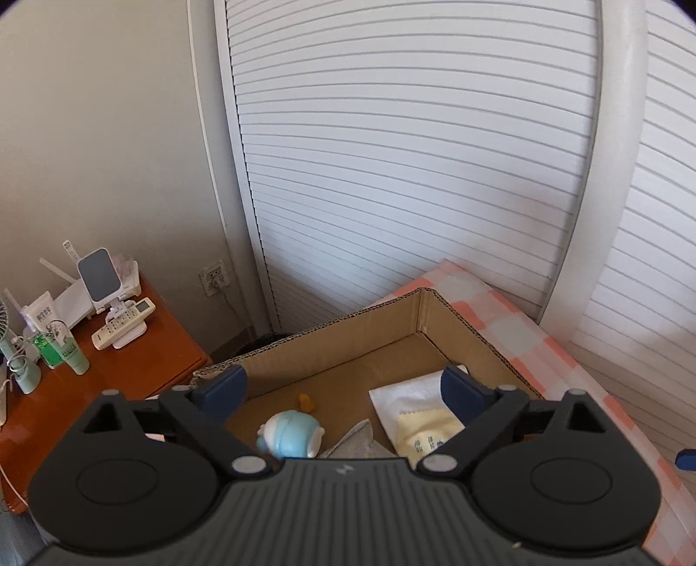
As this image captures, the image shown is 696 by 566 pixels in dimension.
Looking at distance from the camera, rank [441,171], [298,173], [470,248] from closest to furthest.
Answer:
1. [441,171]
2. [470,248]
3. [298,173]

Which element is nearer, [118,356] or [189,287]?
[118,356]

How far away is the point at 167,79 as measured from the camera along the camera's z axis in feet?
1.757

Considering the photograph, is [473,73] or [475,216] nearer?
[473,73]

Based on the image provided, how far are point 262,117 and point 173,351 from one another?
19.32 inches

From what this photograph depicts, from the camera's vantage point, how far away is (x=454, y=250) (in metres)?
0.471

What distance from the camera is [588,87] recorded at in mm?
218

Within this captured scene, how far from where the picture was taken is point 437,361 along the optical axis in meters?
0.326

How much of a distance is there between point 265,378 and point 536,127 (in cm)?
40.0

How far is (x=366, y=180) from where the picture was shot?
0.518 meters

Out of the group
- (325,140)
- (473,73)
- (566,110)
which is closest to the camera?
(566,110)

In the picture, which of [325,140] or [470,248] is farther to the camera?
[325,140]

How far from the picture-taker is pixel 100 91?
0.432 meters

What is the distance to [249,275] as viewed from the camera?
0.953 meters

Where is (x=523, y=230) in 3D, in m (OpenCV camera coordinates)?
(0.234, -0.079, 0.374)

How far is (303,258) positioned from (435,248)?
36.7 centimetres

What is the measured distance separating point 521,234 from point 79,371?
705mm

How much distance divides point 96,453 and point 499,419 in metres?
0.097

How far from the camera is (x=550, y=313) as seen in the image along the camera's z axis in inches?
14.16

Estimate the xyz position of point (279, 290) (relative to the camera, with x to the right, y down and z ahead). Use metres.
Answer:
(-0.195, -0.002, 0.948)

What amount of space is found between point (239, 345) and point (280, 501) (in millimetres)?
1087

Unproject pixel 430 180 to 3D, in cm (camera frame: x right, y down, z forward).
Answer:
(12.2, -15.9, 43.6)

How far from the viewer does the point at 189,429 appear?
0.065 meters
